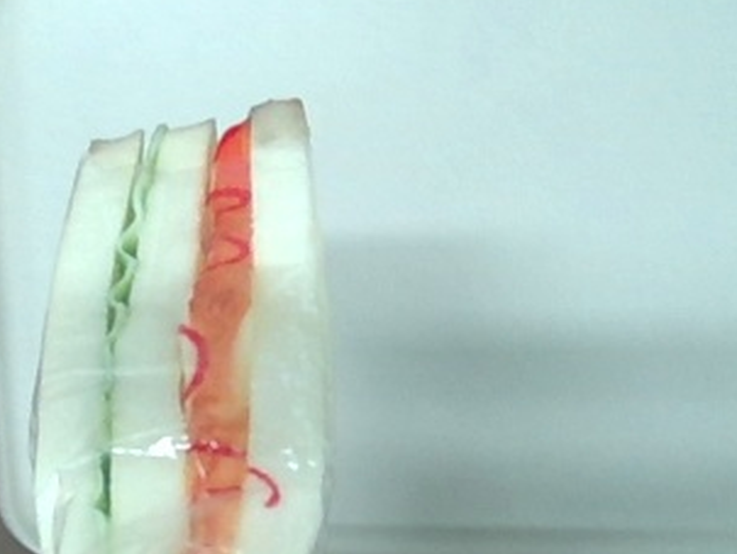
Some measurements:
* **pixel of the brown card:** no brown card in view
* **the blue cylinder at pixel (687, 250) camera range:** not in frame
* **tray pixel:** (606, 242)
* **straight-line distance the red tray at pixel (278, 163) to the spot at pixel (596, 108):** red tray not found
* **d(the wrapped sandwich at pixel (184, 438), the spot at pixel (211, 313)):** 22 millimetres
